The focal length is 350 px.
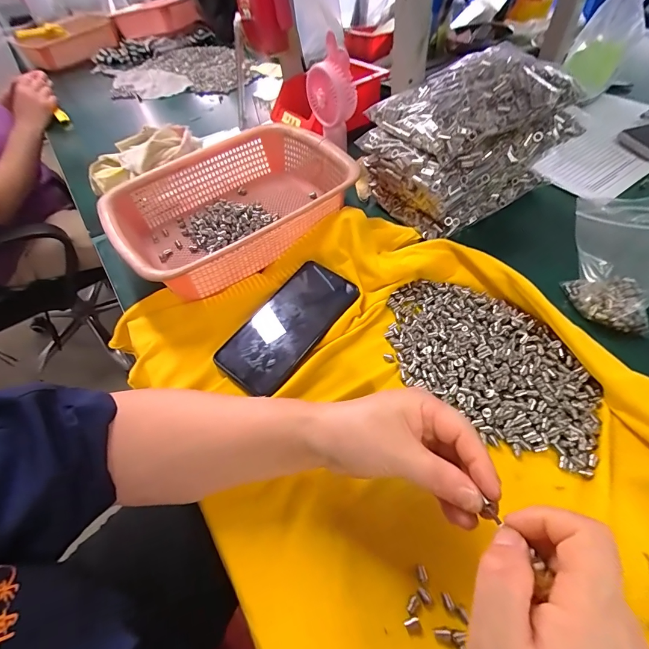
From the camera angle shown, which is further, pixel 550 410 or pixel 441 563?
pixel 550 410

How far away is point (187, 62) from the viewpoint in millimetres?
940

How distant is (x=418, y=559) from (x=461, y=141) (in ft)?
1.27

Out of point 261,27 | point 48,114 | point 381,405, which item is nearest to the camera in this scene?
point 381,405

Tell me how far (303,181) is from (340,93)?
12.4cm

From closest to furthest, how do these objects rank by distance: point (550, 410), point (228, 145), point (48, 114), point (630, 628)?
point (630, 628)
point (550, 410)
point (228, 145)
point (48, 114)

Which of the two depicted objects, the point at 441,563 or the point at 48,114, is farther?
the point at 48,114

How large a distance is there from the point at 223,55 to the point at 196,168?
2.350 feet

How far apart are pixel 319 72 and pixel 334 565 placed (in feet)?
1.78

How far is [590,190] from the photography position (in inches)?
19.50

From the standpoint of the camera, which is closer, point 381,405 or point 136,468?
point 381,405

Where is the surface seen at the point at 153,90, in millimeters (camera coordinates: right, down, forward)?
(-407, -558, 825)

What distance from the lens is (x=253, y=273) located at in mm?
420

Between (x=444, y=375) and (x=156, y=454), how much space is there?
253 mm

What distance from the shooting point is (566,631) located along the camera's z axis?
13.7cm

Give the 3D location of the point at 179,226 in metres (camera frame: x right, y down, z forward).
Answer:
(-0.204, -0.138, 0.487)

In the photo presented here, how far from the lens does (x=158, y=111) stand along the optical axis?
89.0 centimetres

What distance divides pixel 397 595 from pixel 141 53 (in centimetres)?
138.9

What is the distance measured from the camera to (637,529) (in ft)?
0.84

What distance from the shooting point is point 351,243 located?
1.315 ft

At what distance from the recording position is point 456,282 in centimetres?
40.2

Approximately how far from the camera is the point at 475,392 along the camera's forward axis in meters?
0.31

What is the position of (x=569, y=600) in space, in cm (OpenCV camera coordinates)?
(10.1, 11.4, 14.3)
